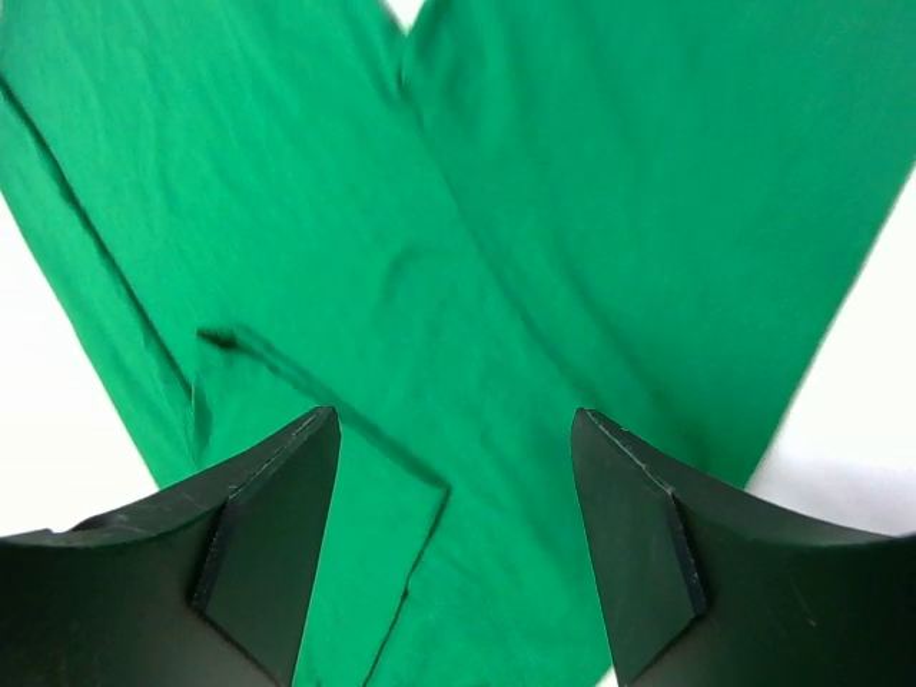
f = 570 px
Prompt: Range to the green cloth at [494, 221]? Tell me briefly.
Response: Approximately 21.8cm.

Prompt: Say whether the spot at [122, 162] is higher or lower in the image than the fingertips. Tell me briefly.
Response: The spot at [122, 162] is higher in the image.

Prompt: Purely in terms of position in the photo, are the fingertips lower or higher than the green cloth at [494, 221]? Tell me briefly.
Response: In the photo, the fingertips appear lower than the green cloth at [494, 221].

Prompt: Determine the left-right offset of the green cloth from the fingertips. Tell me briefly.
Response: 1.5cm right to line up with the green cloth.

